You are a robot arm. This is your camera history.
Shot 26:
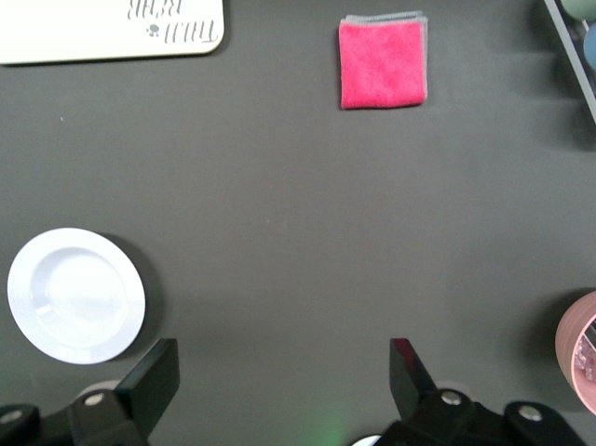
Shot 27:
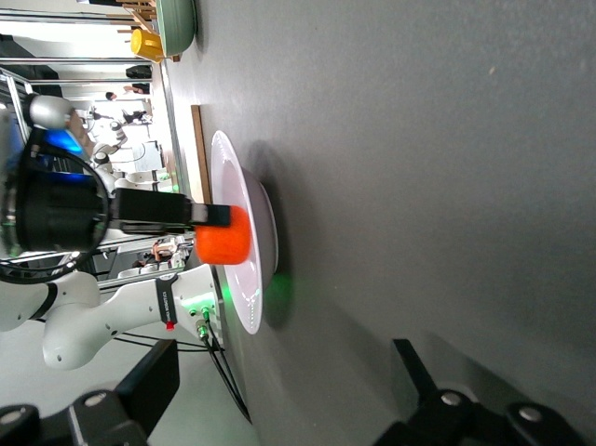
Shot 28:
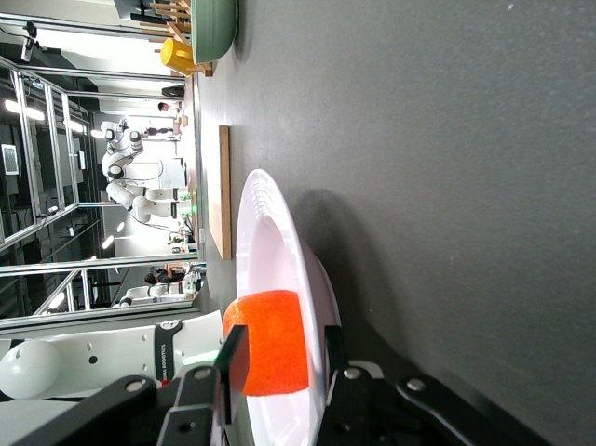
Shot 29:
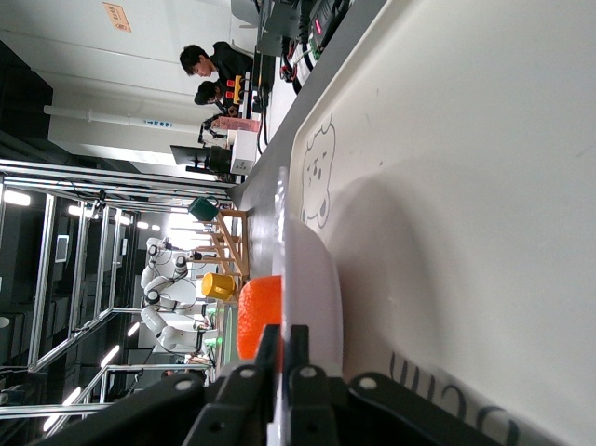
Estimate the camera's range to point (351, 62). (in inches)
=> 9.8 inches
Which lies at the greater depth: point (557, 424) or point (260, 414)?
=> point (260, 414)
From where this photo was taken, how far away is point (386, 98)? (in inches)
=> 8.0 inches
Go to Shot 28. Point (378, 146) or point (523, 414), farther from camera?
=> point (378, 146)
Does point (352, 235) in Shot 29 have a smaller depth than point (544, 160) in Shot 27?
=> no
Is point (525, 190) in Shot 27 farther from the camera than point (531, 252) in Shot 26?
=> no
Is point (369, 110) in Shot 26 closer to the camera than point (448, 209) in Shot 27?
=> no
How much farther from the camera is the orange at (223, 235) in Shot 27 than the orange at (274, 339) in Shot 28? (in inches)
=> 6.9 inches
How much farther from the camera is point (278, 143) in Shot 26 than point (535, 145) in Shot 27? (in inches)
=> 17.1 inches
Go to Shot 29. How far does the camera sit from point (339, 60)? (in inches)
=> 12.7 inches
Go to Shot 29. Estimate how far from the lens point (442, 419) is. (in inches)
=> 3.7 inches
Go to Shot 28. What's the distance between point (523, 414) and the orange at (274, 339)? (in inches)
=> 5.2 inches
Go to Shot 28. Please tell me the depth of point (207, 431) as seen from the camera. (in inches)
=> 3.4 inches
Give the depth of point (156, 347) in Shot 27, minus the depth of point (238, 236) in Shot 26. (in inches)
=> -16.5 inches
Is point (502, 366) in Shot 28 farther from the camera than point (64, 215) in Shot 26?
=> no
